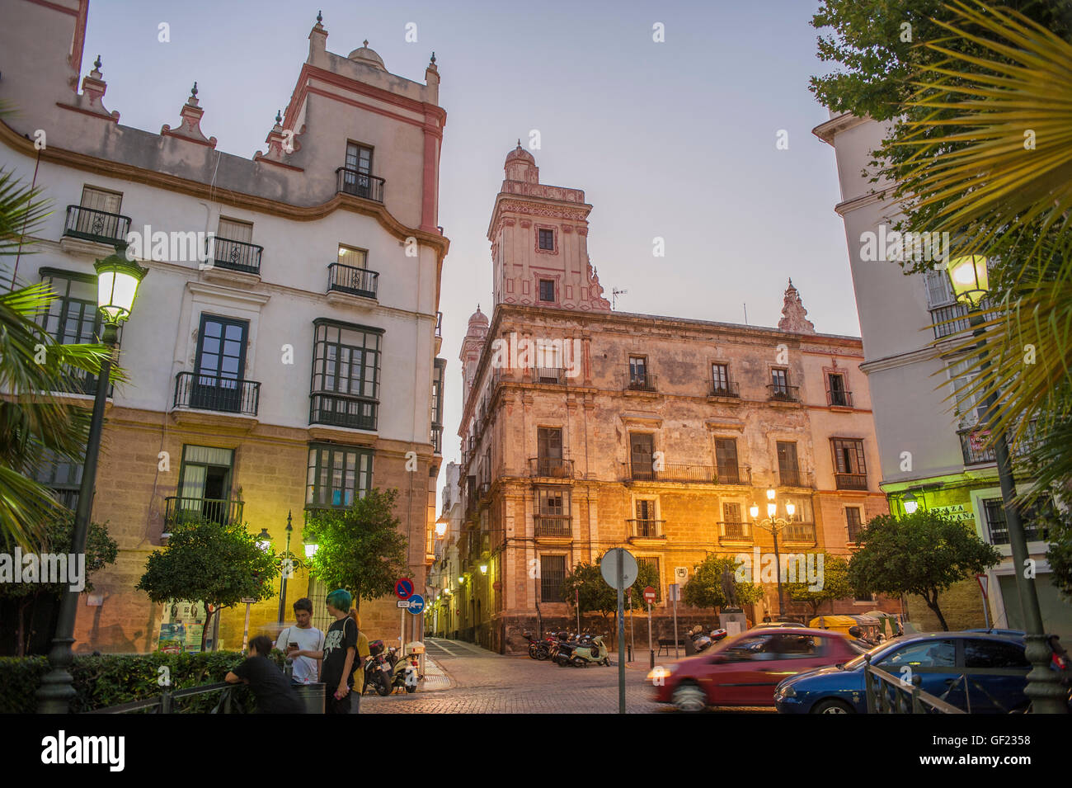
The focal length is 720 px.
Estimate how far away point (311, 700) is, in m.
6.410
